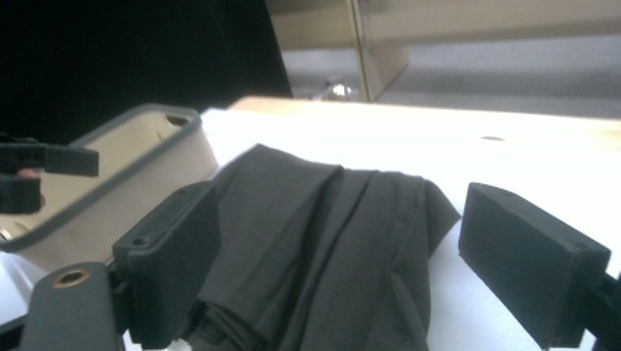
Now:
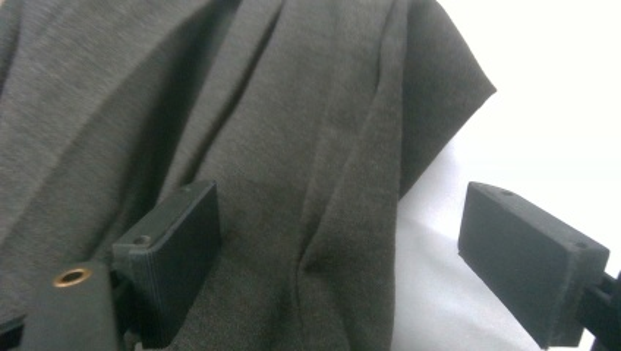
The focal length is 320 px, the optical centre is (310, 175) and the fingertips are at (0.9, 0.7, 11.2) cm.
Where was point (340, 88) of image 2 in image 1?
[402, 208]
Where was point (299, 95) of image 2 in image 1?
[381, 213]
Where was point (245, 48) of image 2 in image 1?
[352, 196]
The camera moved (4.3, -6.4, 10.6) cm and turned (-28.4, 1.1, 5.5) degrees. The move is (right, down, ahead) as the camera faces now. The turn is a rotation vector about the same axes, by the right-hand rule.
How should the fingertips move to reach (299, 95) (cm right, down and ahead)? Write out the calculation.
Match in image 1: (381, 213)
Lens distortion: small
With the camera's turn undone = (381, 213) rotated by (28.4, -1.1, -5.5) degrees = (375, 41)
Disparity in x = 375 - 299 = 76 px
Pixels from centre = 375 - 310 = 65 px
Depth = (focal length * move right - pixels from centre * move ahead) / disparity = (320 * 4.3 - 65 * 10.6) / 76 = (1376 - 689) / 76 = 687 / 76 = 9.0 cm
Right of the camera = (x - centre x) * depth / focal length = (299 - 310) * 9.0 / 320 = -0.3 cm
Down from the camera = (y - centre y) * depth / focal length = (95 - 175) * 9.0 / 320 = -2.2 cm
Offset = (right, down, depth) - fingertips = (-0.3, -2.2, 9.0) - (0.9, 0.7, 11.2) = (-1.2, -2.9, -2.2) cm
Is that point where the fingertips would close? no
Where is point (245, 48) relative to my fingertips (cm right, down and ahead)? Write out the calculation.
Match in image 1: (352, 196)
Lens distortion: small
With the camera's turn undone = (352, 196) rotated by (28.4, -1.1, -5.5) degrees = (343, 24)
Disparity in x = 343 - 245 = 98 px
Pixels from centre = 343 - 310 = 33 px
Depth = (focal length * move right - pixels from centre * move ahead) / disparity = (320 * 4.3 - 33 * 10.6) / 98 = (1376 - 349.8) / 98 = 1026.2 / 98 = 10.5 cm
Right of the camera = (x - centre x) * depth / focal length = (245 - 310) * 10.5 / 320 = -2.1 cm
Down from the camera = (y - centre y) * depth / focal length = (48 - 175) * 10.5 / 320 = -4.2 cm
Offset = (right, down, depth) - fingertips = (-2.1, -4.2, 10.5) - (0.9, 0.7, 11.2) = (-3.0, -4.9, -0.7) cm
Is that point where the fingertips would close? no
